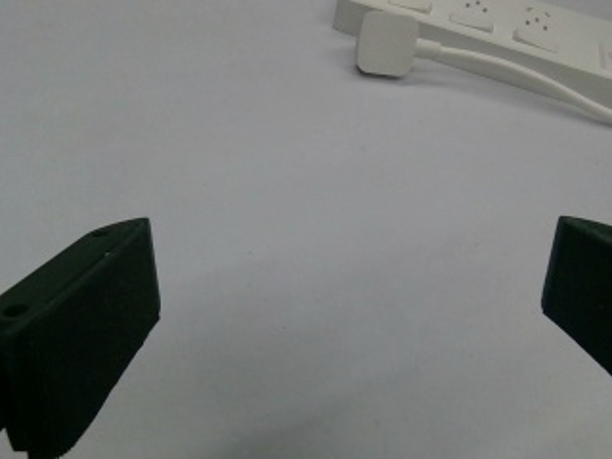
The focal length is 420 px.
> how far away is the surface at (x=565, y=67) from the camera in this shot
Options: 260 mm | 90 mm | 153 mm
260 mm
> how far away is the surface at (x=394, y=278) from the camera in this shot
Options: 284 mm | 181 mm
181 mm
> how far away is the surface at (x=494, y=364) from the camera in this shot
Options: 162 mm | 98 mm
162 mm
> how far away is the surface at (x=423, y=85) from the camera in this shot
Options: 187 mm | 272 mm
272 mm
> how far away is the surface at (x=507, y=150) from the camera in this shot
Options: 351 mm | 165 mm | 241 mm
241 mm
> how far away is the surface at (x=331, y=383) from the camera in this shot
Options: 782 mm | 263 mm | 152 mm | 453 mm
152 mm
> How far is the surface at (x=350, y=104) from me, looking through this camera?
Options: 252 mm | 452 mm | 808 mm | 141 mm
252 mm
